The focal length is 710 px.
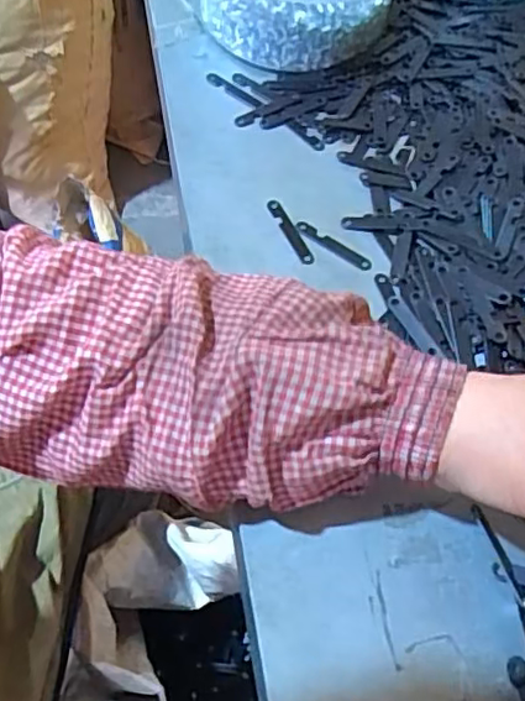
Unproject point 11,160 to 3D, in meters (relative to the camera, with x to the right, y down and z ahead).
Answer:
(-0.448, -0.339, 1.229)

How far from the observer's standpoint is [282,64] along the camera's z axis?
0.512m

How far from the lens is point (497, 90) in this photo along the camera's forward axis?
1.649 ft

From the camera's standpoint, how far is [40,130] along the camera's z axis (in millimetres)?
1234

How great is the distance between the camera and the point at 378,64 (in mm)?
520

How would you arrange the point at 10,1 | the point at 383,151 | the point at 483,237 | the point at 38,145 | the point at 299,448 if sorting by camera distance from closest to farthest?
the point at 299,448
the point at 483,237
the point at 383,151
the point at 10,1
the point at 38,145

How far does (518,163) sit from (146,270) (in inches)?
10.35

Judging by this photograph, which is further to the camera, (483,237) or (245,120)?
(245,120)

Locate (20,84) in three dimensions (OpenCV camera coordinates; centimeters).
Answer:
(-40.9, -44.8, 116.0)

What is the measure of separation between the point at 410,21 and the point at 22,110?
851 millimetres

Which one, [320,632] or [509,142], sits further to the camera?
[509,142]

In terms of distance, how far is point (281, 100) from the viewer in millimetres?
498

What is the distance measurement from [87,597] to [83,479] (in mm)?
357

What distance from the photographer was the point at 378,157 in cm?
47.7

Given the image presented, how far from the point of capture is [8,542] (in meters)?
0.561

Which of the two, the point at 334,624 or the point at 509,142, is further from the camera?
the point at 509,142

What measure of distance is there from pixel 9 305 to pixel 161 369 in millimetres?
76

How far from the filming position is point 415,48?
0.533 metres

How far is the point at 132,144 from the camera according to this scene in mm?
1549

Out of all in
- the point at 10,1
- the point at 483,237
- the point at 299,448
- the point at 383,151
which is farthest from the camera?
the point at 10,1

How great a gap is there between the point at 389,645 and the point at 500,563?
69 mm

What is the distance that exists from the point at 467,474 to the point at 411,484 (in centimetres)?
6.6

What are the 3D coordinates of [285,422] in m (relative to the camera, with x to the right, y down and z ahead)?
(0.009, 0.029, 0.294)
